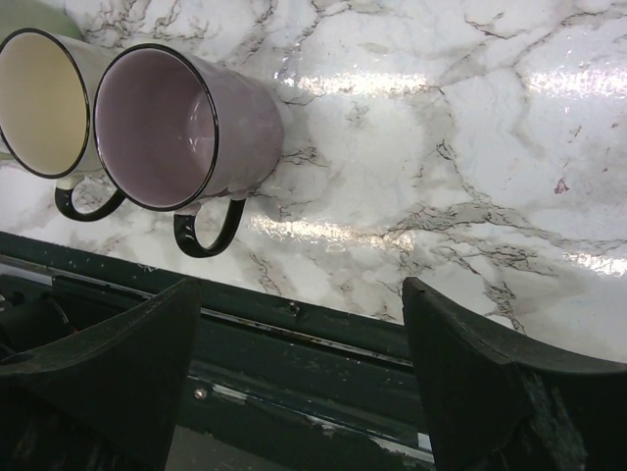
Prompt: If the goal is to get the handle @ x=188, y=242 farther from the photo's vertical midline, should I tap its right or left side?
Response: right

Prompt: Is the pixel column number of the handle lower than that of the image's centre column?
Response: yes

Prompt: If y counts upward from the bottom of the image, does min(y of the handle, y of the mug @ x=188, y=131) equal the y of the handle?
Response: yes

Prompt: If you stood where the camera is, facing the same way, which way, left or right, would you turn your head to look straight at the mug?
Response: left

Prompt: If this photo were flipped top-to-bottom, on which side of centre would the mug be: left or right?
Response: left

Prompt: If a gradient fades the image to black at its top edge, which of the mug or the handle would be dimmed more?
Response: the mug

